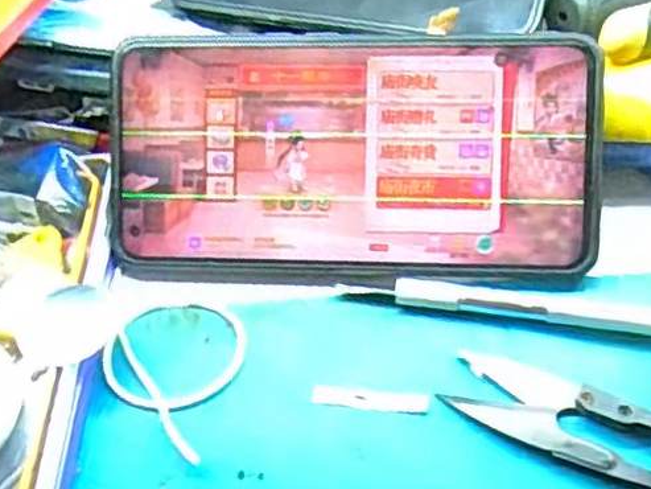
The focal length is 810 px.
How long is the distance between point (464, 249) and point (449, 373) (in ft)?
0.137

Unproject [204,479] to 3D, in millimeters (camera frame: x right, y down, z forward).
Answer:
(-33, 64, 225)

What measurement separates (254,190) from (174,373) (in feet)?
0.207

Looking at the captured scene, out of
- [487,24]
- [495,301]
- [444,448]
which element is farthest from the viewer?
[487,24]

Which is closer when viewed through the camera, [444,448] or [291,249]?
[444,448]

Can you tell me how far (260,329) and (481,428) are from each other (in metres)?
0.075

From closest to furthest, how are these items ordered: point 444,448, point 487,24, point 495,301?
point 444,448 < point 495,301 < point 487,24

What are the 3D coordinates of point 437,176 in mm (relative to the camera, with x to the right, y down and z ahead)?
(36, -22, 257)

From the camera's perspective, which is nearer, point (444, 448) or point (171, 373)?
point (444, 448)

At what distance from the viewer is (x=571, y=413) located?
223 millimetres

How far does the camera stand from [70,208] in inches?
11.16

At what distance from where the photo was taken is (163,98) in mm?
269

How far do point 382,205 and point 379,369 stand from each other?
0.053 metres

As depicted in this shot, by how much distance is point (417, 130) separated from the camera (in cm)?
25.7

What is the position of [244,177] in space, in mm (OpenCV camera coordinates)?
(-26, -22, 267)

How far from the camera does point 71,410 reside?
0.770 feet

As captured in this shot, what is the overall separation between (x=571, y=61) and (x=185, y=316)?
0.477ft

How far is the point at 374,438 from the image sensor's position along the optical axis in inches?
9.00

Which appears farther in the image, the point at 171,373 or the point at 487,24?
the point at 487,24

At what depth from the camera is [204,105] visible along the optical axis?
266 mm

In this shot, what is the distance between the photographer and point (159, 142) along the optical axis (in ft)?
0.889

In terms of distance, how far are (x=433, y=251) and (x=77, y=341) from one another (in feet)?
0.374

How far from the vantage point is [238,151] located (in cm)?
26.6
